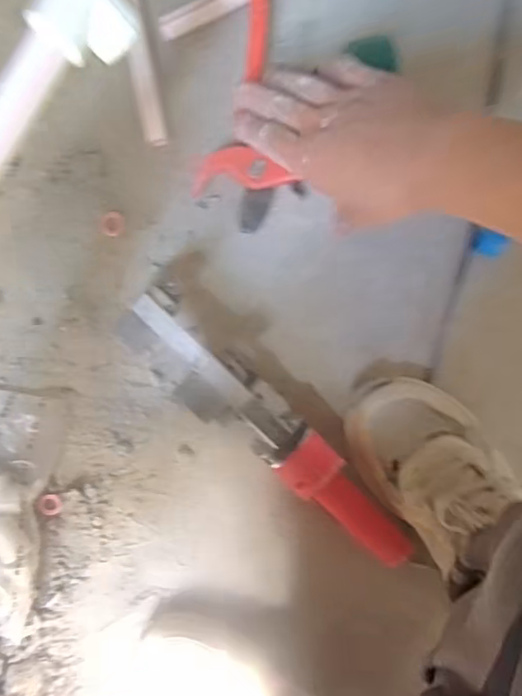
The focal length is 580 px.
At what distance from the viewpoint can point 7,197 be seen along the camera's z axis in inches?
21.33

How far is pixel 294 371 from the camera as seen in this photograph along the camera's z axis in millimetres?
595

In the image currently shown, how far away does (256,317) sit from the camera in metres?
0.580

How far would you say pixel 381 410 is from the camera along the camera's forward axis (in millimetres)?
539

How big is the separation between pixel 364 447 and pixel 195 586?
0.217 m

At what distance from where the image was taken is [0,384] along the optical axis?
527 millimetres

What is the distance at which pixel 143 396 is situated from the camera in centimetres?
56.1

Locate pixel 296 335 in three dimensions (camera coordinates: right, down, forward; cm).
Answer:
(2.9, -0.4, 59.1)

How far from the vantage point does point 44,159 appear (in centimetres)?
55.2

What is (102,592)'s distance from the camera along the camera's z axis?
0.534 metres

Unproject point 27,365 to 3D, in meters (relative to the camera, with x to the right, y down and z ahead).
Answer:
(-0.227, 0.021, 0.538)

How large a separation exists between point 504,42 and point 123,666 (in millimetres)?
692

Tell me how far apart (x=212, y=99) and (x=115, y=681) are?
0.568 m

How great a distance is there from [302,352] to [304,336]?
1.6cm

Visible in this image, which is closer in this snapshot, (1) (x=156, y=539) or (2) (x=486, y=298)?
(1) (x=156, y=539)

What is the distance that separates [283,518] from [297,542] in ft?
0.090

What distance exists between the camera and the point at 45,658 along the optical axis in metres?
0.516

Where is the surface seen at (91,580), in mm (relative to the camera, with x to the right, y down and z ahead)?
(-170, 235, 532)

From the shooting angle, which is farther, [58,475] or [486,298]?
[486,298]

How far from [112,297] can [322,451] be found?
24.4 centimetres
